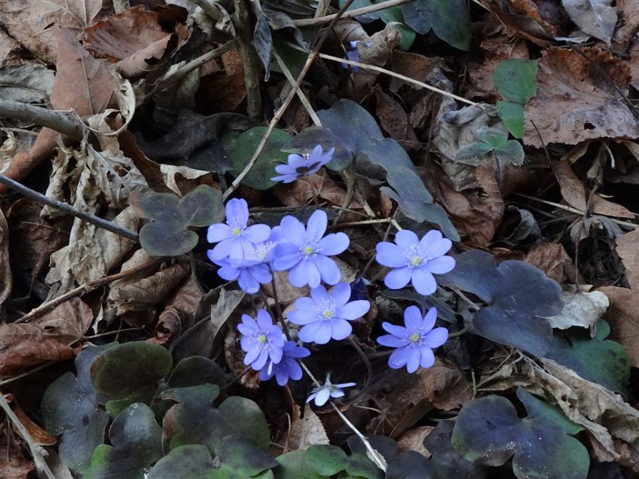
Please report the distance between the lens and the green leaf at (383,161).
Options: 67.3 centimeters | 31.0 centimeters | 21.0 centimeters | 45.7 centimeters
31.0 centimeters
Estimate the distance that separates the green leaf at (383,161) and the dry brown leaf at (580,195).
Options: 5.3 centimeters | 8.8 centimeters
8.8 centimeters
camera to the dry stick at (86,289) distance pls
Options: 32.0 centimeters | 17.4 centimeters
32.0 centimeters
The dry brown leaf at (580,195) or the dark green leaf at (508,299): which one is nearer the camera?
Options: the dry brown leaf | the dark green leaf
the dark green leaf
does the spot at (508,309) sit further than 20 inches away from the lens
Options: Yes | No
No
